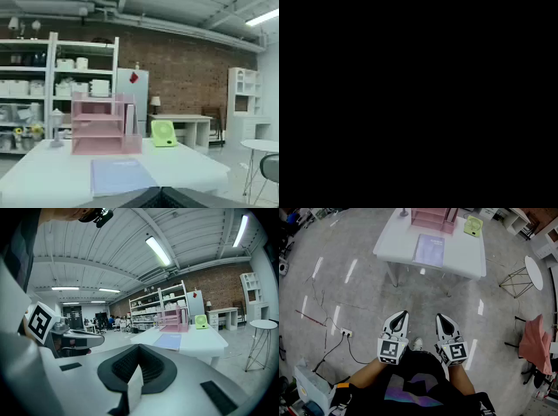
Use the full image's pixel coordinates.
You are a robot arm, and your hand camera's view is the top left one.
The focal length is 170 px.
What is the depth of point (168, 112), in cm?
359.5
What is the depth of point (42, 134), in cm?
226.4
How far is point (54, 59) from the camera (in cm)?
231.3
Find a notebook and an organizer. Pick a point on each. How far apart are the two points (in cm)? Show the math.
Notebook: at (121, 174), depth ≈ 52.7 cm
Organizer: at (97, 126), depth ≈ 75.9 cm
Difference in the image plane ≈ 20.4 cm
Depth difference = 75.9 − 52.7 = 23.2 cm
Distance = √(difference in the image plane² + depth difference²) = √(20.4² + 23.2²) = 30.9 cm
